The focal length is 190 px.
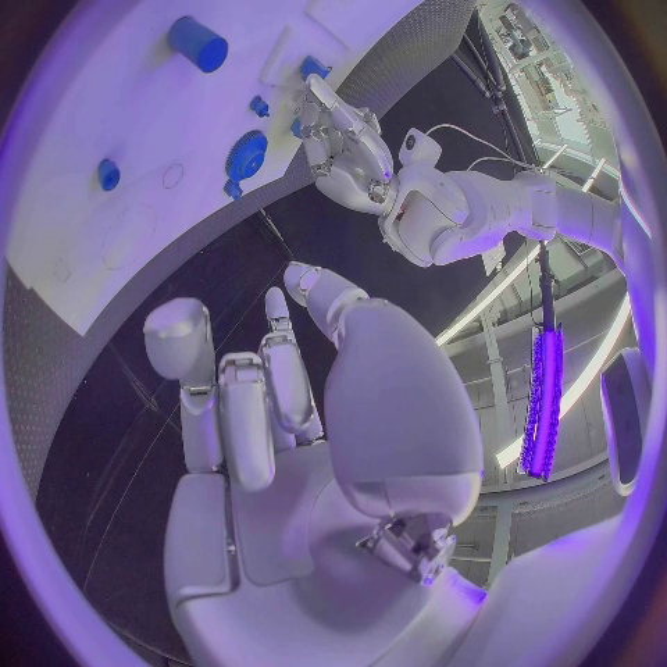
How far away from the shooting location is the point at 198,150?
0.401ft

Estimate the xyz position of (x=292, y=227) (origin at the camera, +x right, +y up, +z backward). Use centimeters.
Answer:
(-16.4, 40.1, -82.9)

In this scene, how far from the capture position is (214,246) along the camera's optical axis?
71.6 cm

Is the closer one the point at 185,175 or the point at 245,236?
the point at 185,175

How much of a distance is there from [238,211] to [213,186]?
0.126m

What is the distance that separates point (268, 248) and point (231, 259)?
0.652ft

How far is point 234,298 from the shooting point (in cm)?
77.6

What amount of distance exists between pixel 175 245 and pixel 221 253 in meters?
0.624

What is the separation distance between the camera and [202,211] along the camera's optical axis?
20.4cm

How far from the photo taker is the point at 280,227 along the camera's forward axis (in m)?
0.834

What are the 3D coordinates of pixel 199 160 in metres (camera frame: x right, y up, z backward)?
(-0.130, 0.140, -0.134)

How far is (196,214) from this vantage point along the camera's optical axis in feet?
0.643

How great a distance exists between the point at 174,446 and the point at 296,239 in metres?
0.917

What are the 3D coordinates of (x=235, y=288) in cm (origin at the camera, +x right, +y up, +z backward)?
(-41.3, 16.1, -78.1)

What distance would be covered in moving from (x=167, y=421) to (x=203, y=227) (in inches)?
27.06

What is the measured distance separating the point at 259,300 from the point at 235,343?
0.196 m

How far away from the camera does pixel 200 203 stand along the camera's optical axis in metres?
0.189

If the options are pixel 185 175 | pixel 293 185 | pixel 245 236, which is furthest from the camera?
pixel 245 236

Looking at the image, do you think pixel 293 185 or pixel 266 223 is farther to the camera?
pixel 266 223

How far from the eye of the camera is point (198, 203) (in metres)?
0.183

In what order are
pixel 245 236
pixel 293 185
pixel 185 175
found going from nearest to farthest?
pixel 185 175 < pixel 293 185 < pixel 245 236

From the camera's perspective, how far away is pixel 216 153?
0.146 meters
